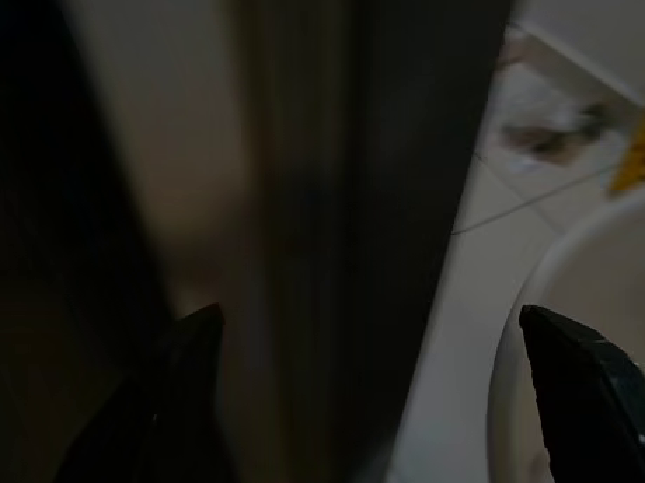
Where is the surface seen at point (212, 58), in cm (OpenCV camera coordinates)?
(-1.9, -3.1, 9.6)

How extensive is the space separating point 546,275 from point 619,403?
0.172 metres

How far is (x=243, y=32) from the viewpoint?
0.094 m

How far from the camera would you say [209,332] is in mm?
103

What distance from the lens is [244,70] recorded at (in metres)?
0.097

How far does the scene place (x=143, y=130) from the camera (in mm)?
101

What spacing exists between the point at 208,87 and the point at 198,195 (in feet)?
0.071

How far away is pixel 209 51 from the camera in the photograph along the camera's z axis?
0.095 metres

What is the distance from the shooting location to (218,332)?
11.0cm

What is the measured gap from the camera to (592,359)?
8.3cm

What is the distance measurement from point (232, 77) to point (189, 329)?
0.144 ft

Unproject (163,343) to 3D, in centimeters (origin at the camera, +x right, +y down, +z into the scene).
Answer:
(-2.6, 1.7, 9.2)

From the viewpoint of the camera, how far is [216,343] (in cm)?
11.0

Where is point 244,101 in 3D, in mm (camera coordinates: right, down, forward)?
(-14, -25, 100)

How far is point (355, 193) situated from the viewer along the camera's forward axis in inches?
4.80
